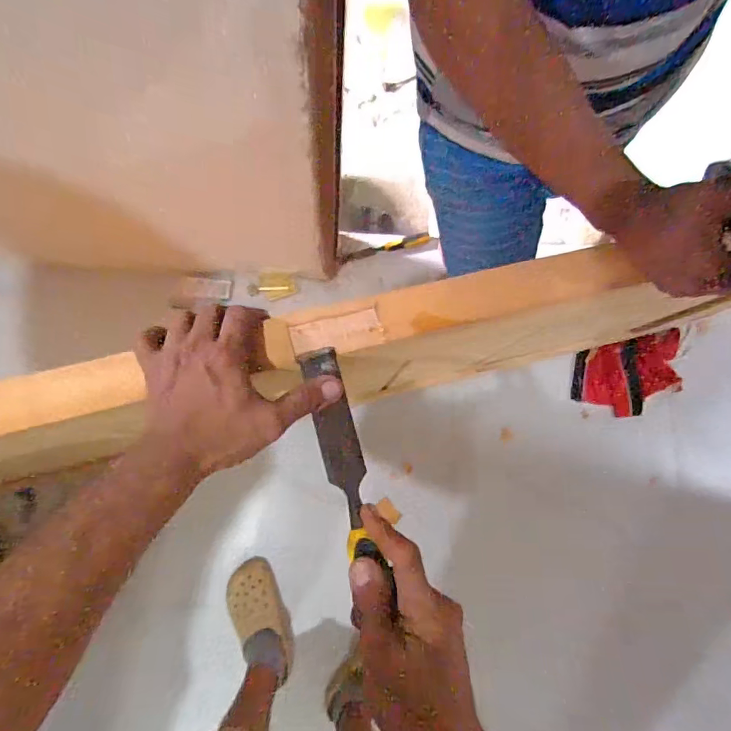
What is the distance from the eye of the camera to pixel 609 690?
104.7 cm

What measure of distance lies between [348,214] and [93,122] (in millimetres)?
715

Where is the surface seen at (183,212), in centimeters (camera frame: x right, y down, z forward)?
(-43.3, -36.4, 111.0)

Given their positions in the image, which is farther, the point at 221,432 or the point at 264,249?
the point at 264,249

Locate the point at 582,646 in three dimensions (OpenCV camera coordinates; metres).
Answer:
(0.510, 0.661, 1.100)

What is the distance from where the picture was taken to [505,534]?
1.185 meters

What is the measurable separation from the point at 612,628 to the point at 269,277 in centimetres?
119.1

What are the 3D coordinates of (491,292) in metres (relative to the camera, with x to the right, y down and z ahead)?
(0.111, -0.065, 0.412)

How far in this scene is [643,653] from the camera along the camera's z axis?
1031 millimetres

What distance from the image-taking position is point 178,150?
103.4cm

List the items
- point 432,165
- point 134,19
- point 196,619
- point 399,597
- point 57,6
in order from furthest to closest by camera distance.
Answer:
1. point 196,619
2. point 134,19
3. point 57,6
4. point 432,165
5. point 399,597

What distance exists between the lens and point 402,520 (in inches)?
46.80

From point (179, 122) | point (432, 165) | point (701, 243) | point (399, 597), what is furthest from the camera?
point (179, 122)

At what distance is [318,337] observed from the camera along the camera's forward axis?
0.399m

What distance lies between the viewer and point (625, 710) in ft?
3.318

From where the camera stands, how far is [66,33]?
2.664 ft

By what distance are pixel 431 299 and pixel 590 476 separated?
1016 mm

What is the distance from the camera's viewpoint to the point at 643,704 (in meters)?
0.998

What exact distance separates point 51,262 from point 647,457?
149.2 cm

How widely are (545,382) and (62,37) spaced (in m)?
1.230

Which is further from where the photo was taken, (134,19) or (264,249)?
(264,249)

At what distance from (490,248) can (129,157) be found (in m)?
0.809

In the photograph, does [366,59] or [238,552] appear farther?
[366,59]
